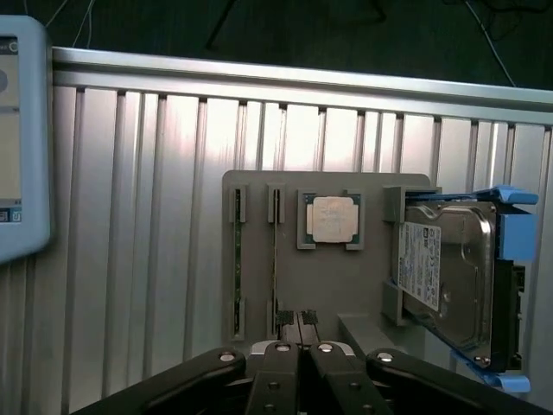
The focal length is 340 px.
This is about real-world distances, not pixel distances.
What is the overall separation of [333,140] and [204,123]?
131mm

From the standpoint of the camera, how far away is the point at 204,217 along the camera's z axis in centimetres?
33.8

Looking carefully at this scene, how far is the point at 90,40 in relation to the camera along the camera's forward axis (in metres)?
1.140

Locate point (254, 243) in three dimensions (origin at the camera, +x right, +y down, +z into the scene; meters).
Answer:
(-0.021, 0.031, 0.333)

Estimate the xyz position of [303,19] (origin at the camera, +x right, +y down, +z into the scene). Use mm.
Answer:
(96, -656, 1152)

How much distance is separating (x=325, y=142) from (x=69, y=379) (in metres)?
0.351

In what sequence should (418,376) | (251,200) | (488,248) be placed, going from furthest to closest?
1. (251,200)
2. (488,248)
3. (418,376)

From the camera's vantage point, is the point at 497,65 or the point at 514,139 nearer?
the point at 514,139

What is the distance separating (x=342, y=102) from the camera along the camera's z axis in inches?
13.50

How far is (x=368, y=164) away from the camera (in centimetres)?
34.5

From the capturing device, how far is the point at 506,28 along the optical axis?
1.198 metres

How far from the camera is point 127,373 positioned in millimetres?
340

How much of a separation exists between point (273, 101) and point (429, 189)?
6.70 inches

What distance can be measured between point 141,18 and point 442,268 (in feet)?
4.176

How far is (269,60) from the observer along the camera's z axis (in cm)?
114.5

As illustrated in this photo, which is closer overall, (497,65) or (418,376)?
(418,376)

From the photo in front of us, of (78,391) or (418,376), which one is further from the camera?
(78,391)

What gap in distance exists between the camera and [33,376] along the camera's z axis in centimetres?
33.7

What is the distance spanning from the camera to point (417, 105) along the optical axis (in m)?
0.346

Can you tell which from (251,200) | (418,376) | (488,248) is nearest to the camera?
(418,376)

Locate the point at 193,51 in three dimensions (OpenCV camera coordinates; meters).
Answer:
(-0.277, -0.540, 1.139)

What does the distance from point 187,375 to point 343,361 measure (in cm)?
4.4

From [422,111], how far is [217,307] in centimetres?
28.8
